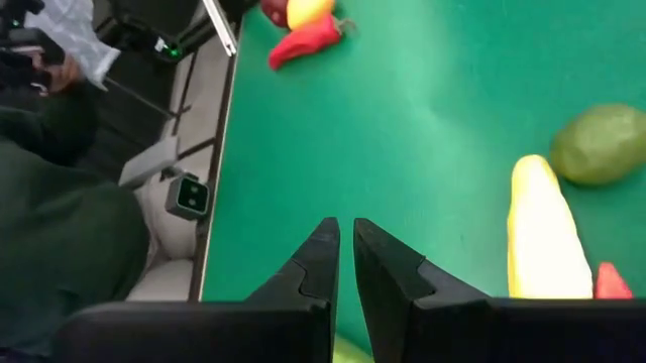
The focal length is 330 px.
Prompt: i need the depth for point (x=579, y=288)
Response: Approx. 17.0 cm.

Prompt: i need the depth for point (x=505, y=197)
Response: Approx. 23.8 cm.

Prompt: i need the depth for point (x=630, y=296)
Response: Approx. 17.3 cm.

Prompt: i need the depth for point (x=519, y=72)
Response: Approx. 27.3 cm.

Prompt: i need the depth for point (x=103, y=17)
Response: Approx. 62.5 cm.

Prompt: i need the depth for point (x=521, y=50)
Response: Approx. 27.9 cm.

